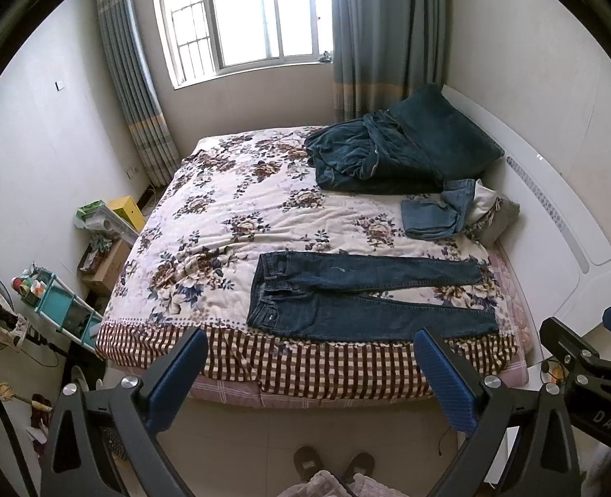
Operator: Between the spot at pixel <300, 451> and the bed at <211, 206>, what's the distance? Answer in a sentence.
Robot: distance from the spot at pixel <300, 451> to the bed at <211, 206> is roughly 124.9 cm
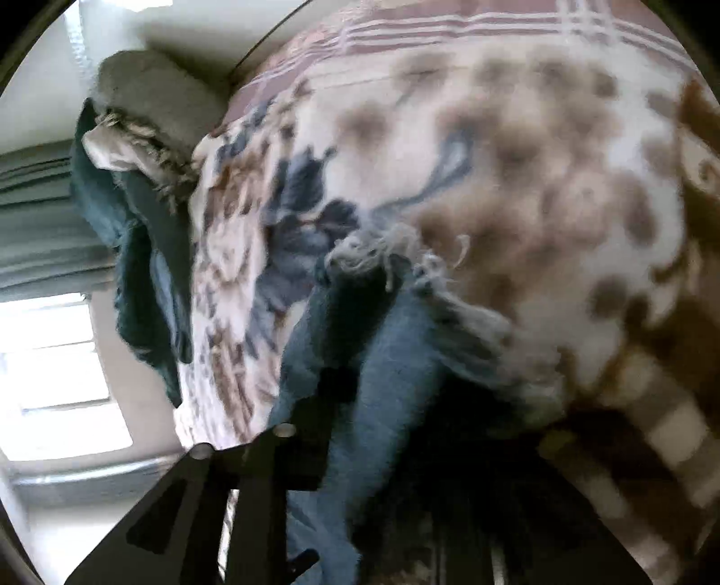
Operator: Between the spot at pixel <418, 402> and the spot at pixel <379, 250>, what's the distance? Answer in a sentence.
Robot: distance from the spot at pixel <418, 402> to the spot at pixel <379, 250> is roughly 5.6 cm
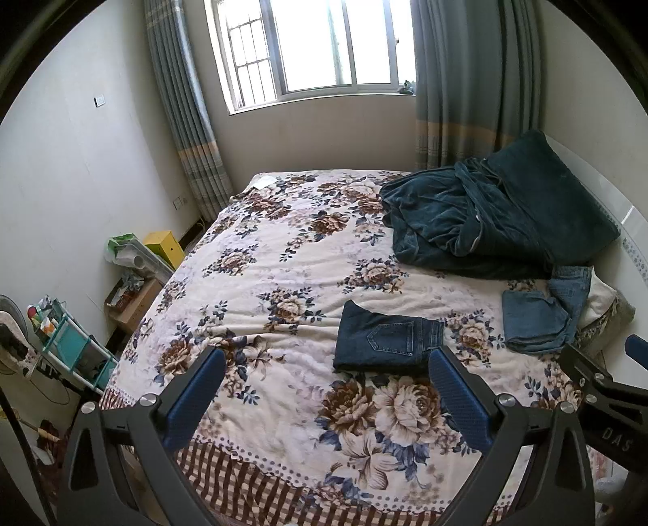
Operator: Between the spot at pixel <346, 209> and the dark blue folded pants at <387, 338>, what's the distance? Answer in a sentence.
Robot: distance from the spot at pixel <346, 209> to the dark blue folded pants at <387, 338> is roughly 70.3 cm
